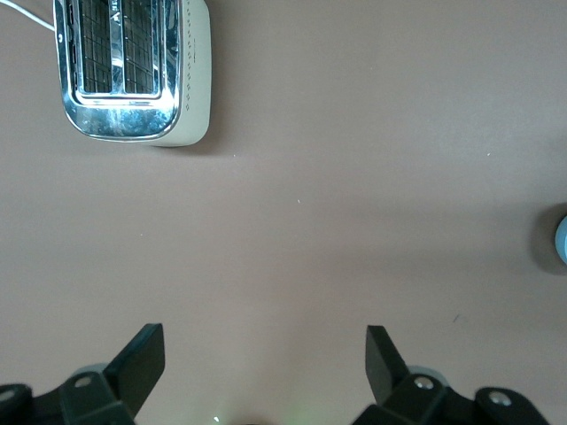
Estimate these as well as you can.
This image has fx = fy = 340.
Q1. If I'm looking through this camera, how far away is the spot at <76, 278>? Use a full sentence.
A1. From where the picture was taken, the spot at <76, 278> is about 25.6 inches away.

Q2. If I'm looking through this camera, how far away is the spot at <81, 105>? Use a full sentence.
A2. From where the picture was taken, the spot at <81, 105> is about 16.9 inches away.

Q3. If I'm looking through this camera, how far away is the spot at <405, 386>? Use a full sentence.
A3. From where the picture was taken, the spot at <405, 386> is about 4.3 inches away.

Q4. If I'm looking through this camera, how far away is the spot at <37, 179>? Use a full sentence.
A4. From where the picture was taken, the spot at <37, 179> is about 24.4 inches away.

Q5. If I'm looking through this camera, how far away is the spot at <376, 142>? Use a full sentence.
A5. From where the picture was taken, the spot at <376, 142> is about 23.5 inches away.

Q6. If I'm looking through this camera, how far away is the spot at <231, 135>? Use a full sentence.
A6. From where the picture was taken, the spot at <231, 135> is about 23.6 inches away.

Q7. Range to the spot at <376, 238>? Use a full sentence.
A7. The spot at <376, 238> sits 24.7 inches from the camera.

